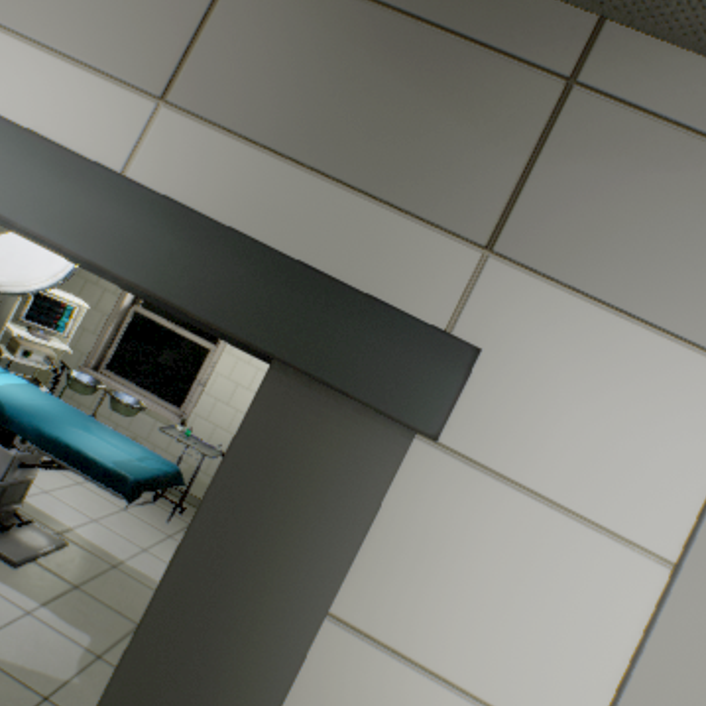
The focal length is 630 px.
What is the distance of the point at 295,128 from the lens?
1695 mm

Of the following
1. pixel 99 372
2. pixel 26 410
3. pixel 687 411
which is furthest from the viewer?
pixel 99 372

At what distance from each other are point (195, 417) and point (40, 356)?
178cm

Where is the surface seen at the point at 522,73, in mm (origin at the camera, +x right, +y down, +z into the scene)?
(450, -743, 1623)

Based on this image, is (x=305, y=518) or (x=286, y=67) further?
(x=286, y=67)

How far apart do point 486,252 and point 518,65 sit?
1.68 feet

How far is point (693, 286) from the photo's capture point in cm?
154

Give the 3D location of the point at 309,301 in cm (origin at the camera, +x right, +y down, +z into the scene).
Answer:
(-10, -13, 154)

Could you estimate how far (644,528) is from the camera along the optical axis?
152cm

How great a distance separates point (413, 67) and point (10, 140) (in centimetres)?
111

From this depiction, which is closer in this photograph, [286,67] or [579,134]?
[579,134]

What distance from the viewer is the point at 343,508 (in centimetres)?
154

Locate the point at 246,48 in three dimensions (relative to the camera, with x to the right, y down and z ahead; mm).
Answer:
(-296, -858, 1728)

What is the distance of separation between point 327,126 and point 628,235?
837 millimetres

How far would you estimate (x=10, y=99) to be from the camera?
5.94 ft

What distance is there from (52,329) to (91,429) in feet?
5.19

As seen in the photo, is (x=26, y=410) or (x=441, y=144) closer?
(x=441, y=144)

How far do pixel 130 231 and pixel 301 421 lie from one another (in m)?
0.65

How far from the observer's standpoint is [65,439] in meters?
4.12

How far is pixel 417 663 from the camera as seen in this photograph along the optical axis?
157 centimetres

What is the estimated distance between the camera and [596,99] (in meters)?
1.59

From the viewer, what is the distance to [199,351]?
277 inches

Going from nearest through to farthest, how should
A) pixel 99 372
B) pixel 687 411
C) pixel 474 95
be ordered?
pixel 687 411
pixel 474 95
pixel 99 372
